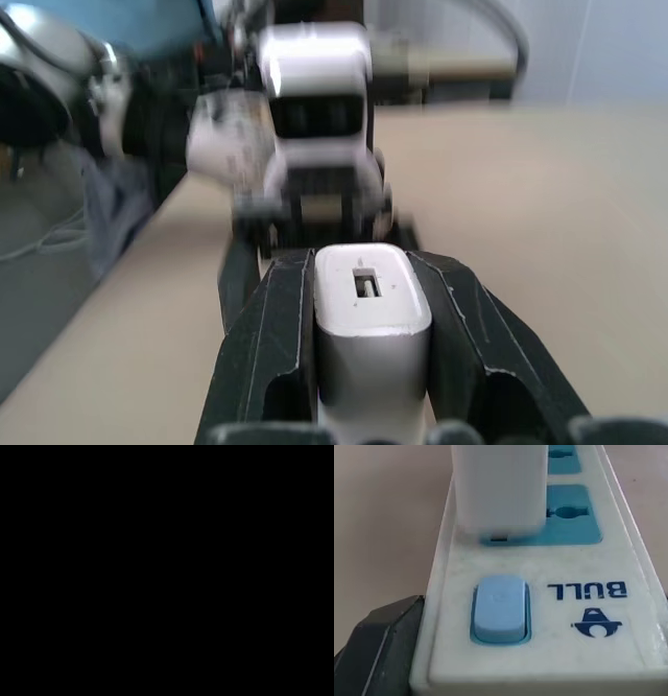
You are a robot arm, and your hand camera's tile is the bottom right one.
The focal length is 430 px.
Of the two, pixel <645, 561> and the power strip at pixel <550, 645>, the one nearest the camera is the power strip at pixel <550, 645>.
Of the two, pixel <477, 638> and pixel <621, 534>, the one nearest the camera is pixel <477, 638>.
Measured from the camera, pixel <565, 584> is 104 mm away.
